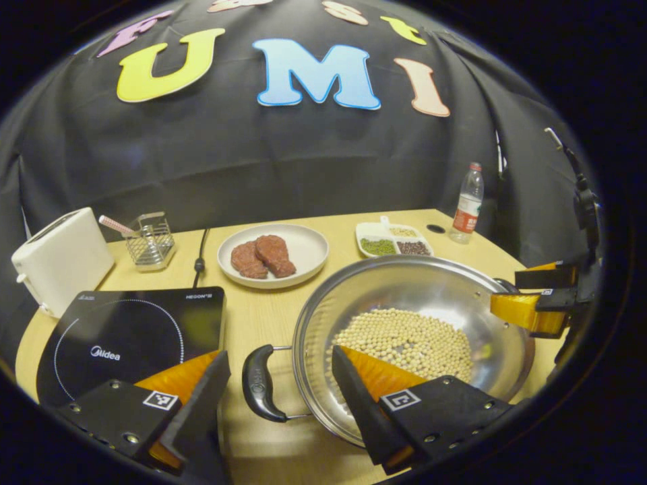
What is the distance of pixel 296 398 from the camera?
179mm

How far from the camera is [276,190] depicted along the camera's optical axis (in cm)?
59.5

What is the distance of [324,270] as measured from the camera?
396 mm

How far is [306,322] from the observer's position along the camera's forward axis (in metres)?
0.190

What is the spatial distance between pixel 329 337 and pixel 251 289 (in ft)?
0.574

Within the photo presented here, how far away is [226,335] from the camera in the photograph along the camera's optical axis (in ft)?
0.817

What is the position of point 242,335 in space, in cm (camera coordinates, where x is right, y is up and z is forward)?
(-10.4, -14.6, 25.3)

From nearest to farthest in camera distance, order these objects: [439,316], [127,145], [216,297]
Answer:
1. [216,297]
2. [439,316]
3. [127,145]

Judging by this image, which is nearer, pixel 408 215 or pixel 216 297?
pixel 216 297

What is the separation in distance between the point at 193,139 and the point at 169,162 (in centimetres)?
10.0

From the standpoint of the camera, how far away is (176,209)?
1.681 ft

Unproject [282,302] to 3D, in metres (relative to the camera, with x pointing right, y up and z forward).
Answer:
(-0.061, -0.107, 0.320)

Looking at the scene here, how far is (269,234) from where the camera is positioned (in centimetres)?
49.3

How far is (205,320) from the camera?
0.206 m

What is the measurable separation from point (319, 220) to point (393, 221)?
0.709 ft

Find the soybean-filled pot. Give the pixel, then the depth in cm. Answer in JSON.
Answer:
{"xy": [437, 296], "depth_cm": 28.5}

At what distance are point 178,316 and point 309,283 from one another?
0.723 ft

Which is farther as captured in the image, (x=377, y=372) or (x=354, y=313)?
(x=354, y=313)
